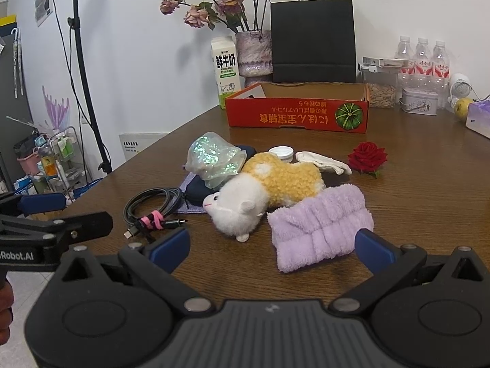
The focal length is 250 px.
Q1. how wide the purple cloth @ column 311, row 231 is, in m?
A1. Approximately 0.054 m.

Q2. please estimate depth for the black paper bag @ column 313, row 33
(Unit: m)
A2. That's 0.633 m.

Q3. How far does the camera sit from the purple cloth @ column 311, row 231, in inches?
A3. Looks like 8.2 in.

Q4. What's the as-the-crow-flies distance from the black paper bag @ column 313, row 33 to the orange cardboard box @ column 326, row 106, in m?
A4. Approximately 0.293 m.

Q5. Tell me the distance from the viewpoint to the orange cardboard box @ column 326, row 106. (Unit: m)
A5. About 0.493 m from the camera.

